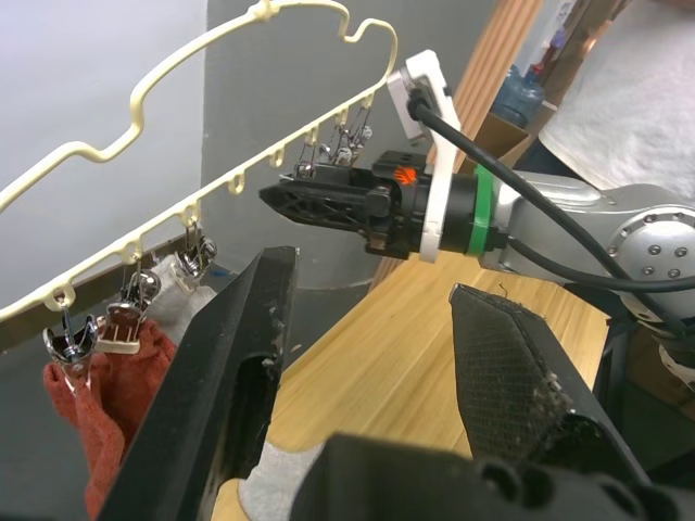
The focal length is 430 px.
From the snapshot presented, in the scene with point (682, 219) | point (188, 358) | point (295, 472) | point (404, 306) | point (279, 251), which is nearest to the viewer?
point (188, 358)

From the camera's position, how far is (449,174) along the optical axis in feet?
0.765

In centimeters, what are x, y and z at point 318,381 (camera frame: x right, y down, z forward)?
(-2.6, 11.7, 41.9)

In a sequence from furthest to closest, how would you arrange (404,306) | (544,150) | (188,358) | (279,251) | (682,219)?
(544,150), (404,306), (682,219), (279,251), (188,358)

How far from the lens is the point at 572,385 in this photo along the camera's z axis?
0.065 meters

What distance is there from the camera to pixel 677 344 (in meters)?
0.239

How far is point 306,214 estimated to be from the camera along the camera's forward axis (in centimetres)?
25.6

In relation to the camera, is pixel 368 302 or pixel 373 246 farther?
pixel 368 302

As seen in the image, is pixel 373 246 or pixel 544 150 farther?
pixel 544 150

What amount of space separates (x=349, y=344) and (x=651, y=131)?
56.0 centimetres

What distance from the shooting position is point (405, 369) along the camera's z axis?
0.438m

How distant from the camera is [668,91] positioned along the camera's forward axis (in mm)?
596

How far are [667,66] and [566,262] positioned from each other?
57.2 cm

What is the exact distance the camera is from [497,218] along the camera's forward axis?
0.232 metres

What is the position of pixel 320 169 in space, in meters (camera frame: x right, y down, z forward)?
(-0.015, -0.058, 0.269)

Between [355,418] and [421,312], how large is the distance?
15.4cm

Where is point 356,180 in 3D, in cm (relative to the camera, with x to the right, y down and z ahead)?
(0.7, -5.0, 26.0)

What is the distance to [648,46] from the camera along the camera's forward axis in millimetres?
608

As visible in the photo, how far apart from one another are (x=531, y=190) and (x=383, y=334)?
11.56 inches

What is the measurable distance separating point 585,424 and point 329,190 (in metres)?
0.205

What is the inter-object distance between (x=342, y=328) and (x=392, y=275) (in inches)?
4.11

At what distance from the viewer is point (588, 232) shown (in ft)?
0.674

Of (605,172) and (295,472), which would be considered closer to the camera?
(295,472)
